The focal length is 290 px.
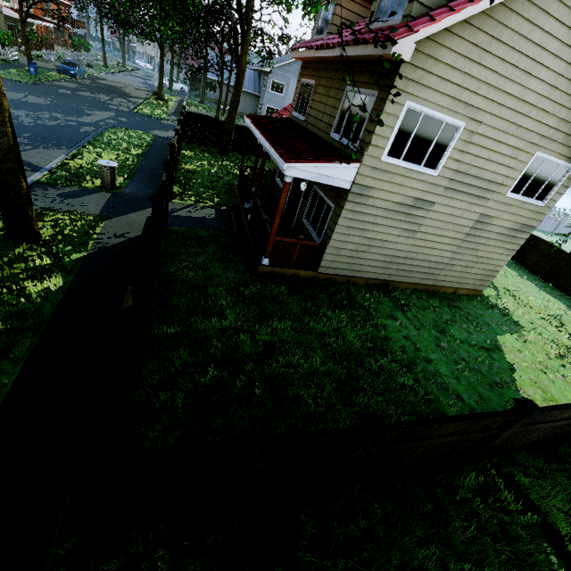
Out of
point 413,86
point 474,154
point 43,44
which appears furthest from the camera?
point 43,44

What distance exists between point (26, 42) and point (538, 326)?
41.8 metres

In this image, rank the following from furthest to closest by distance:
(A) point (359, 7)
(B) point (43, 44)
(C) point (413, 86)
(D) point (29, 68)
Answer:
(B) point (43, 44), (D) point (29, 68), (A) point (359, 7), (C) point (413, 86)

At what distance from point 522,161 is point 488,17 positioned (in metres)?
4.30

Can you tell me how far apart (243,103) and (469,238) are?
1669 inches

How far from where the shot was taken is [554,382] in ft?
28.3

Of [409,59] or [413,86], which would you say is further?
[413,86]

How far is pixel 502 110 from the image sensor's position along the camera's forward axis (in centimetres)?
759

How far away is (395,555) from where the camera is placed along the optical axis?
13.3 ft

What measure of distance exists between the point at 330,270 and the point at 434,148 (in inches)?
178

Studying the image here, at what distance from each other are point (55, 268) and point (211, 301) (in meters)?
3.86

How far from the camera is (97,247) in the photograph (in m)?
8.09

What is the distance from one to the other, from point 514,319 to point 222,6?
24189 mm

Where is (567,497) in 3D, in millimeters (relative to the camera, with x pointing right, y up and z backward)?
(5150, -3865, -5207)

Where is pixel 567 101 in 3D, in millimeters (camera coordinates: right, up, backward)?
(7777, 5074, -7863)

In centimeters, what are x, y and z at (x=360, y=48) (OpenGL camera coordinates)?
(187, 589, -710)

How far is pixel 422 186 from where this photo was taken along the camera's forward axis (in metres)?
8.42

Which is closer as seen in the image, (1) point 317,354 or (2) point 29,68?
(1) point 317,354

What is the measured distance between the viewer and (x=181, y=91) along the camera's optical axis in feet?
157

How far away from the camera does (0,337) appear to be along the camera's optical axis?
16.8 feet

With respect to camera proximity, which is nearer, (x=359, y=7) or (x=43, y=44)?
(x=359, y=7)

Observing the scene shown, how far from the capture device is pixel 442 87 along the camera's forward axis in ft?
22.6

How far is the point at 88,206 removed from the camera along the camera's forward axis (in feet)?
32.2
